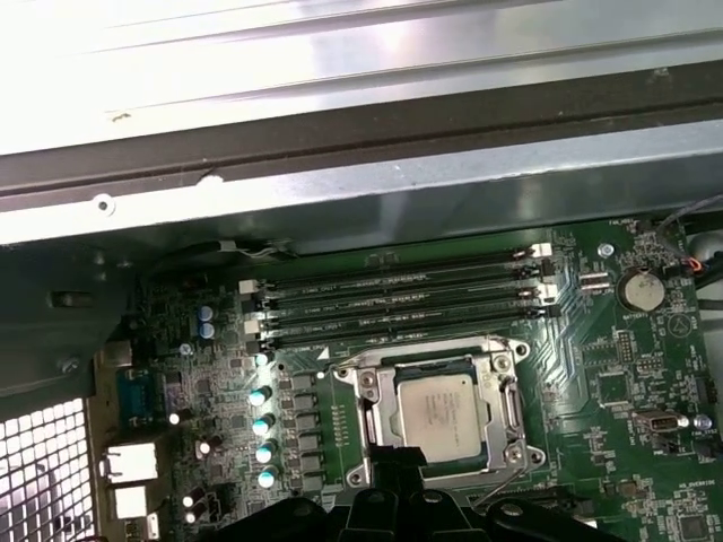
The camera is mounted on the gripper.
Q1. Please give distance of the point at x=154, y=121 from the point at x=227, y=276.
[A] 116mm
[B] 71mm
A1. [A]

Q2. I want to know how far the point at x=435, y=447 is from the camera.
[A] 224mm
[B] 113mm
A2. [A]

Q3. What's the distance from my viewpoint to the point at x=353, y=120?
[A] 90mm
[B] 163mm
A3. [A]

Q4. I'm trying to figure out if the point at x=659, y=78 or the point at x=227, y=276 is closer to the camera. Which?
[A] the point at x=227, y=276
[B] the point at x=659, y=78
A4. [B]

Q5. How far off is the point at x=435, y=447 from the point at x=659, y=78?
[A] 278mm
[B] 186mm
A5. [B]

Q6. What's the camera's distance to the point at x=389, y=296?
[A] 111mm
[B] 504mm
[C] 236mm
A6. [C]

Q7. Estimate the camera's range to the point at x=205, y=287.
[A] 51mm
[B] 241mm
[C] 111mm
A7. [B]

